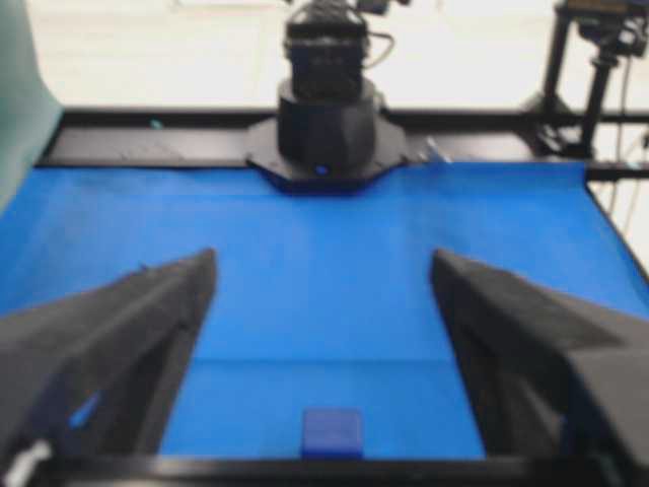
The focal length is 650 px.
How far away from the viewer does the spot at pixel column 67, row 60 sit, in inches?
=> 110.4 inches.
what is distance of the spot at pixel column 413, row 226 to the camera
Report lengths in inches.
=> 27.0 inches.
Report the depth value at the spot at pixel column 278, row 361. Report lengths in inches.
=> 20.6 inches.
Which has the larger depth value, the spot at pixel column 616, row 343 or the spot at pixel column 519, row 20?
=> The spot at pixel column 519, row 20.
